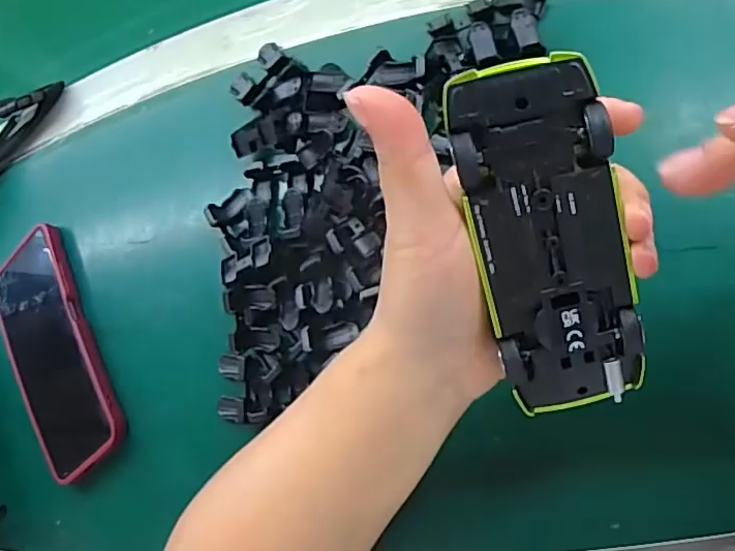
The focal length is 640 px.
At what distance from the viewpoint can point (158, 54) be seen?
0.409 meters

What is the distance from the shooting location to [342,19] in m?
0.355

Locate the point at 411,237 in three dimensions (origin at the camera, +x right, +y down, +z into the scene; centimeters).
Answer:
(1.4, -1.2, 20.7)

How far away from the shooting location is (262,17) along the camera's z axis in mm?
378

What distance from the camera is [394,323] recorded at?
0.225 m

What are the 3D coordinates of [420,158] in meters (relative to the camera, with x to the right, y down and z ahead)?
(0.015, -0.036, 0.196)

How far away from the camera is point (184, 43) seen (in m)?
0.402

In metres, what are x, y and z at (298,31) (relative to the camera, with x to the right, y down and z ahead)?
(-0.049, -0.145, 0.364)

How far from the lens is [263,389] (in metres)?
0.346

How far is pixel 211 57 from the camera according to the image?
0.387 m

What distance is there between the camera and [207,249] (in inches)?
14.47

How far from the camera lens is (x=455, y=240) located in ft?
0.681
